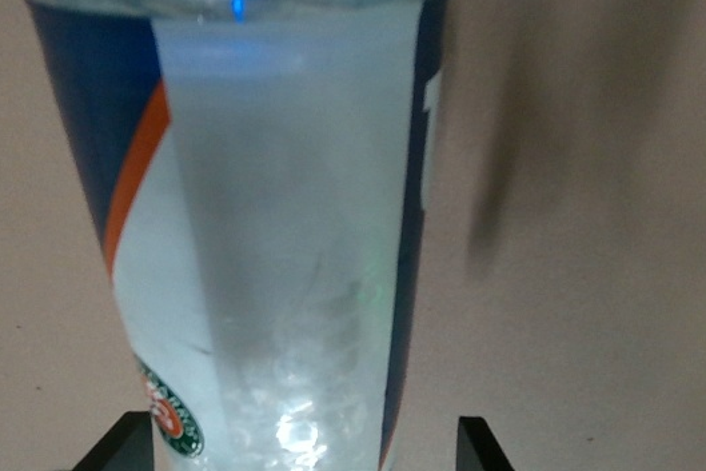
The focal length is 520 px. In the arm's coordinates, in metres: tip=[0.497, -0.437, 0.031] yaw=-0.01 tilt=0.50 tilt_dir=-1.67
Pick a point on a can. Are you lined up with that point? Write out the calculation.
Can: at (246, 71)
Where the gripper would land: (305, 446)
Gap right in the image ≈ 0.002 m
Gap up in the image ≈ 0.124 m
Image right, in the arm's axes = (cos(yaw), sin(yaw)) = (cos(-0.01), sin(-0.01)) = (1.000, -0.010)
Image up, in the arm's axes = (-sin(yaw), cos(yaw)) = (0.010, 1.000)
Move = gap right × image right + gap up × image up = 0.002 × (1.000, -0.010) + 0.124 × (0.010, 1.000) = (0.003, 0.124) m
Goal = tip + move = (0.497, -0.437) + (0.003, 0.124) = (0.500, -0.313) m
Distance to move = √(0.003² + 0.124²) = 0.124 m
Lined up (within 0.02 m)? 0.124 ≥ 0.02, so no
